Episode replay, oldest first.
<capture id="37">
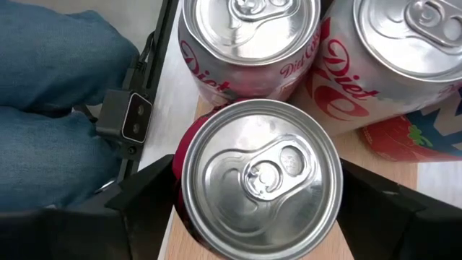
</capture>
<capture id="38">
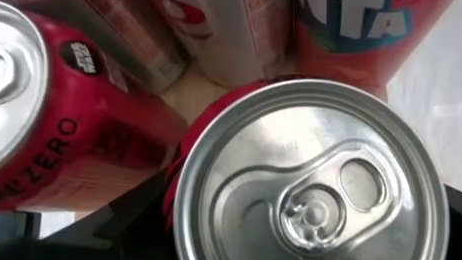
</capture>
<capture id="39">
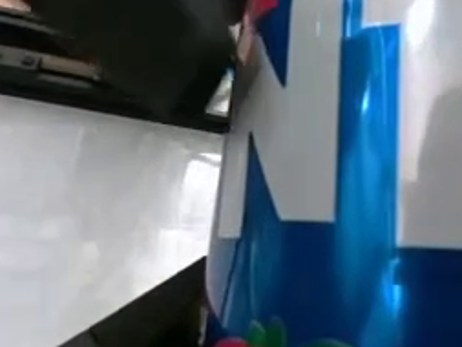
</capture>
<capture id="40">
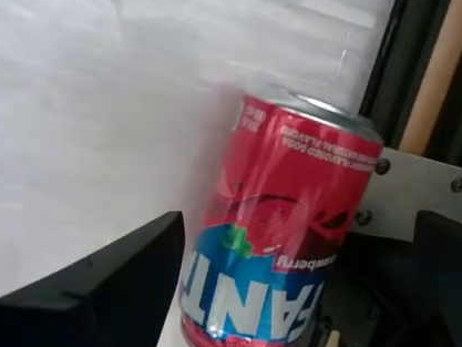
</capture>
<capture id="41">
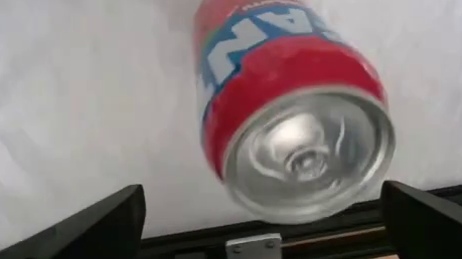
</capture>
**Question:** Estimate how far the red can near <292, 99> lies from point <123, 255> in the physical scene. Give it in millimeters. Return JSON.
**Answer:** {"answer_mm": 62}

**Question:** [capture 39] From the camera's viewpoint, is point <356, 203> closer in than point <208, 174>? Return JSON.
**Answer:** {"answer": true}

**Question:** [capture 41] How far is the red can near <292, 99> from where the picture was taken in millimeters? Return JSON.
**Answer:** {"answer_mm": 87}

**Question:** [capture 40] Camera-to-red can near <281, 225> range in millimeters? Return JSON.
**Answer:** {"answer_mm": 132}

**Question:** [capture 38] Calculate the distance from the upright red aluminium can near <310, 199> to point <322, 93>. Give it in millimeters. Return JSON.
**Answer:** {"answer_mm": 24}

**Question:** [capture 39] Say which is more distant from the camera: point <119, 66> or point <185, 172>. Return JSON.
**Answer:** {"answer": "point <185, 172>"}

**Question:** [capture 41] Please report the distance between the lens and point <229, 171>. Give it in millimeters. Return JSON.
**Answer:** {"answer_mm": 98}

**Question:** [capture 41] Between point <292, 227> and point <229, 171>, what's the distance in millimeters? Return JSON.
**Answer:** {"answer_mm": 223}

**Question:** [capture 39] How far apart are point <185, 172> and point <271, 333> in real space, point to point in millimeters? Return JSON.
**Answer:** {"answer_mm": 371}

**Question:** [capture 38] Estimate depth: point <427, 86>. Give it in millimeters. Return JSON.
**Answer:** {"answer_mm": 232}

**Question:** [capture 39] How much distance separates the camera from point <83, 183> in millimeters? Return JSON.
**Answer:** {"answer_mm": 406}

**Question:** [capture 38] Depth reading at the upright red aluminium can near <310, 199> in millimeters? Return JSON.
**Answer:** {"answer_mm": 69}

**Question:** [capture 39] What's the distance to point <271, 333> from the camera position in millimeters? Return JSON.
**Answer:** {"answer_mm": 63}

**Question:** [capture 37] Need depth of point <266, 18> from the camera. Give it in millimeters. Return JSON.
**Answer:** {"answer_mm": 93}

